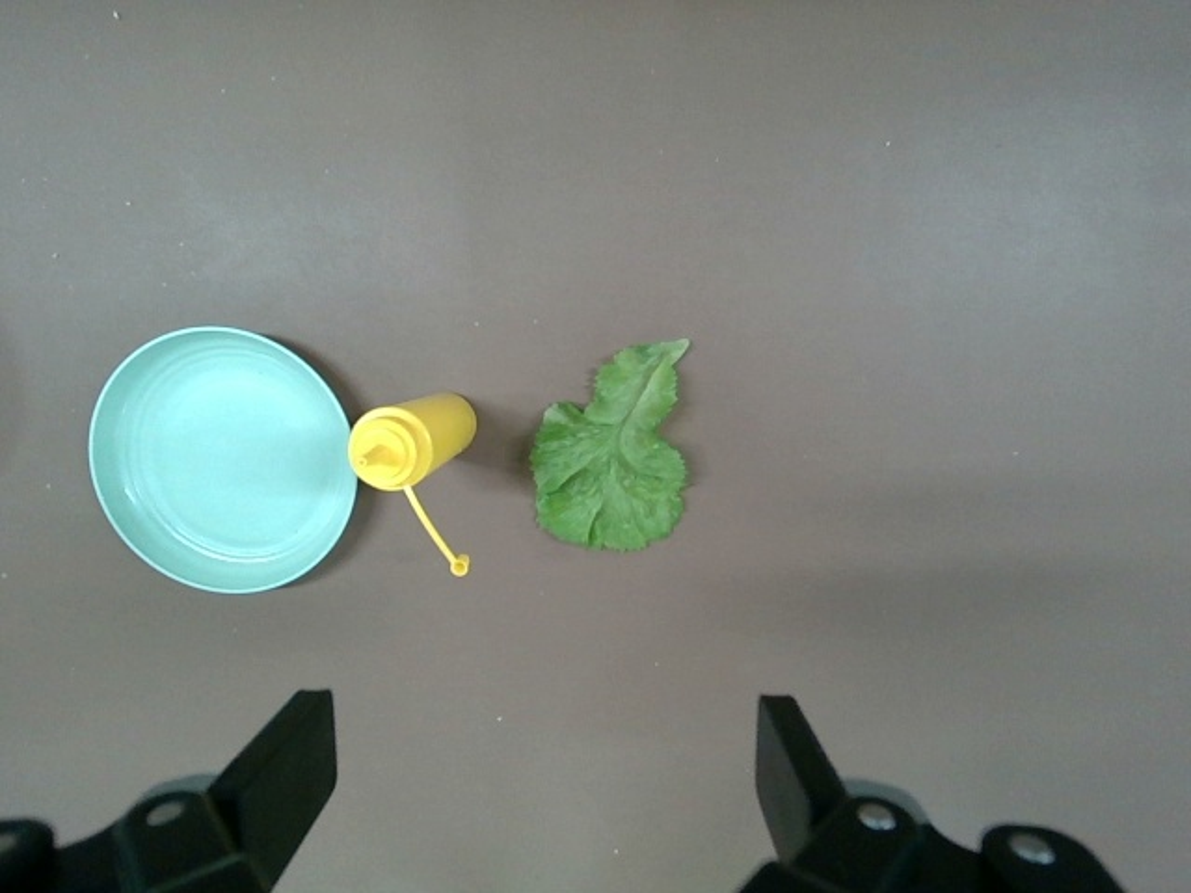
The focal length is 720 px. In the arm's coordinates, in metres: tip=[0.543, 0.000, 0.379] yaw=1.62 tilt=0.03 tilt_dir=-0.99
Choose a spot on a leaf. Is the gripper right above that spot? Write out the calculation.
Leaf: at (609, 479)
Where the gripper would land: (595, 463)
Offset right in the image ≈ 0.010 m
Offset up in the image ≈ -0.013 m
Image right, in the arm's axes = (cos(yaw), sin(yaw)) = (cos(1.62), sin(1.62)) = (-0.049, 0.999)
Image up, in the arm's axes = (-sin(yaw), cos(yaw)) = (-0.999, -0.049)
Move = offset right × image right + offset up × image up = 0.010 × (-0.049, 0.999) + (-0.013) × (-0.999, -0.049) = (0.012, 0.011) m
Goal = tip + move = (0.543, 0.000) + (0.012, 0.011) = (0.555, 0.011) m
Distance to move = √(0.012² + 0.011²) = 0.016 m
Lined up (within 0.02 m)? 0.016 < 0.02, so yes
